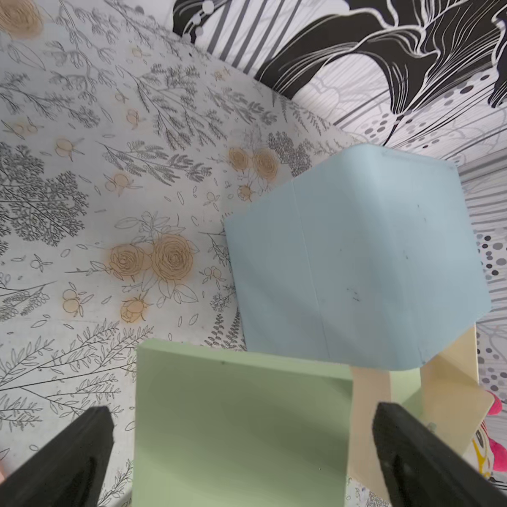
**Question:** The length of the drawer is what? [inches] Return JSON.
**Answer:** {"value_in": 8.4}

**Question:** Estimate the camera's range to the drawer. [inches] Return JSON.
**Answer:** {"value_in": 6.9}

